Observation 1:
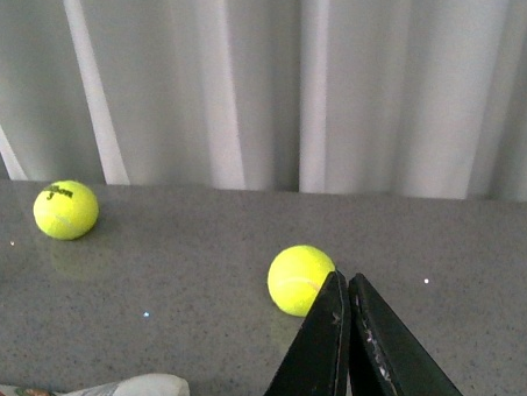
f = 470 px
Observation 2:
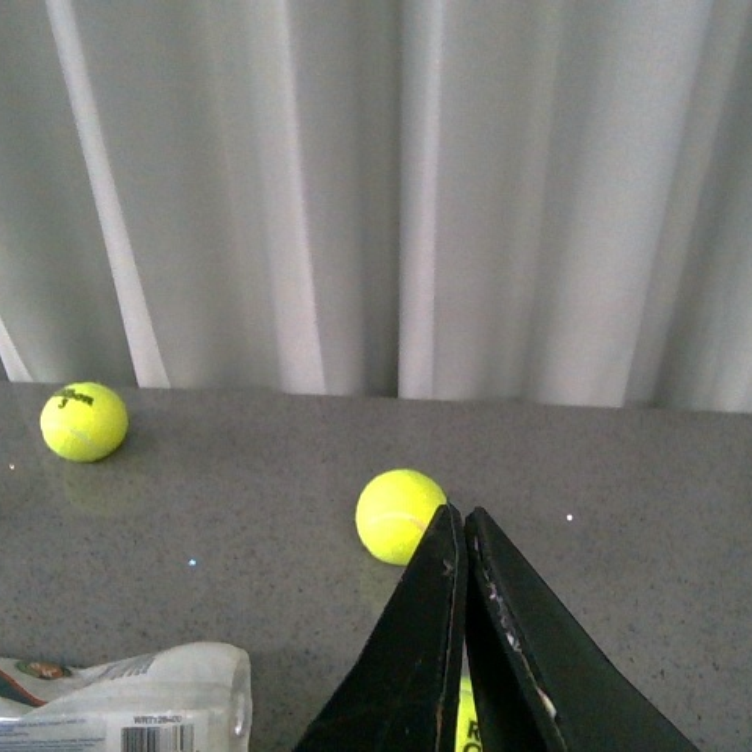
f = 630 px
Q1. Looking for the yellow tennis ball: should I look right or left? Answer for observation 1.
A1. Left

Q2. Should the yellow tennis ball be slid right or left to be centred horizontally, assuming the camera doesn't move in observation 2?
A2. Right

